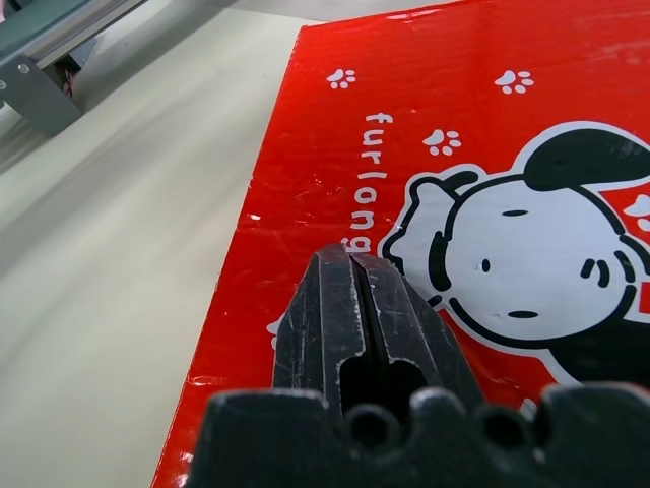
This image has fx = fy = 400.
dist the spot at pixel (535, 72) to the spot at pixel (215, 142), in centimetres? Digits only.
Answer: 20.9
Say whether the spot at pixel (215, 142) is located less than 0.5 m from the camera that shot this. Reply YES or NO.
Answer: YES.
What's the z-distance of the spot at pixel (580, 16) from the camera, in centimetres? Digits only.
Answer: 14.3
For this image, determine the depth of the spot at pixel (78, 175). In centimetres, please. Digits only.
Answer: 31.8
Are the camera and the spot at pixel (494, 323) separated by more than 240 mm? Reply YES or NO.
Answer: NO.
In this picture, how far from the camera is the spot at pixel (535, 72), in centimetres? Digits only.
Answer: 13.5
